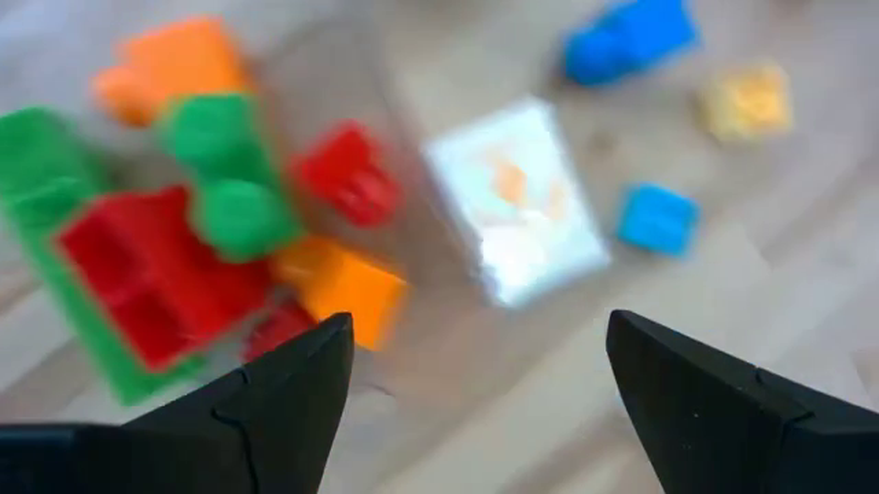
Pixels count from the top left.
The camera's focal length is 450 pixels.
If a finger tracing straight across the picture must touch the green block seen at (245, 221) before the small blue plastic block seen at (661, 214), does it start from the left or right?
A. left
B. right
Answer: A
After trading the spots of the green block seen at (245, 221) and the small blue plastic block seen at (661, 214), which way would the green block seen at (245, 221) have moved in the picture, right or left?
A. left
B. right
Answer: B
